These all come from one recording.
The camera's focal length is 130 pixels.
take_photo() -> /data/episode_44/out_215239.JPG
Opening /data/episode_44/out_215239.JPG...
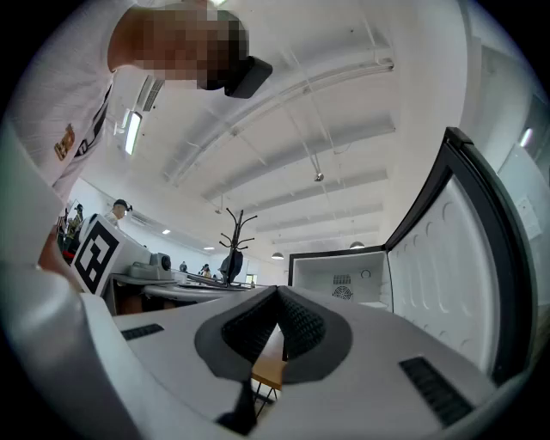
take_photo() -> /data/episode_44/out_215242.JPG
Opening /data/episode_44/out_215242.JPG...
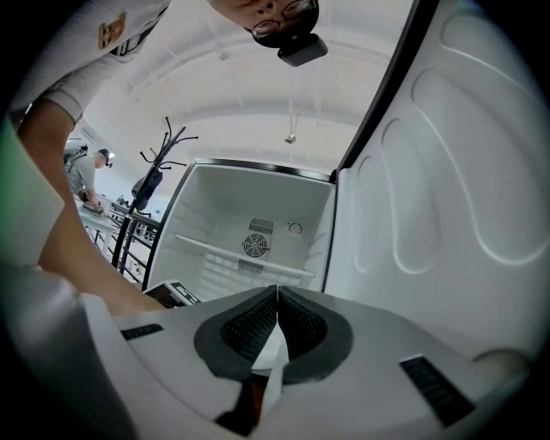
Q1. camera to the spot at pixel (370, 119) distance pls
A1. 0.13 metres

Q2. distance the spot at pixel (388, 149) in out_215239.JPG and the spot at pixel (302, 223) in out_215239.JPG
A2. 3.44 metres

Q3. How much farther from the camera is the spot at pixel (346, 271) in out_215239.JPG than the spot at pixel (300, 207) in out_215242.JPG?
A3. 0.26 metres

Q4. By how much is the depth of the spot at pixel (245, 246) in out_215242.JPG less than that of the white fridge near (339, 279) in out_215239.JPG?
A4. 0.21 metres

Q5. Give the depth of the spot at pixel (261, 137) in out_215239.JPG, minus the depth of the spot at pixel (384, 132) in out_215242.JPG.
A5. 2.25 metres

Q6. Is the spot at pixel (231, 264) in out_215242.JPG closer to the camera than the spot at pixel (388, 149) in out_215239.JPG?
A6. yes

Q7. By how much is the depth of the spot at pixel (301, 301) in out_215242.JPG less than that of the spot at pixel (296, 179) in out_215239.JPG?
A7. 3.07 metres

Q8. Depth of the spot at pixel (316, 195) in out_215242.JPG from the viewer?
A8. 0.33 metres

